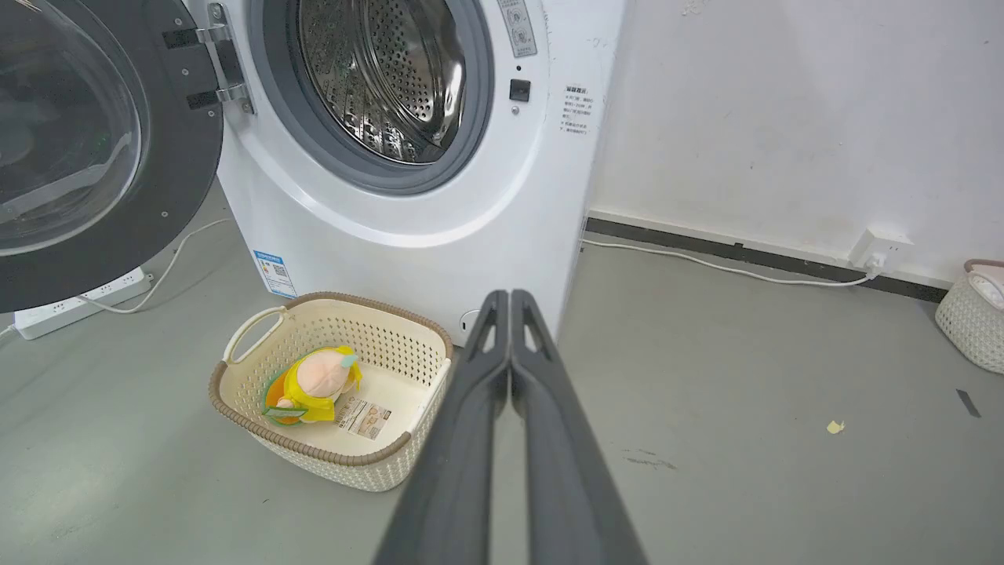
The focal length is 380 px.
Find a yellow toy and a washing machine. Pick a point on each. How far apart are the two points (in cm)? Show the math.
Yellow toy: at (304, 391), depth ≈ 52.3 cm
Washing machine: at (392, 189), depth ≈ 56.3 cm
Offset in the image plane ≈ 30.6 cm
Depth offset = 56.3 − 52.3 = 4.0 cm
Distance = √(offset in the image plane² + depth offset²) = √(30.6² + 4.0²) = 30.9 cm
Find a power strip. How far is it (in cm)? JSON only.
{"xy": [127, 287], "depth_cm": 81.2}
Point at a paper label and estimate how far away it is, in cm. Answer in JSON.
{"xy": [364, 417], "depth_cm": 61.8}
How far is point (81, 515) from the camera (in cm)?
49.2
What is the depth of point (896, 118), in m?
0.72
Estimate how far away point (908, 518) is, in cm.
52.8
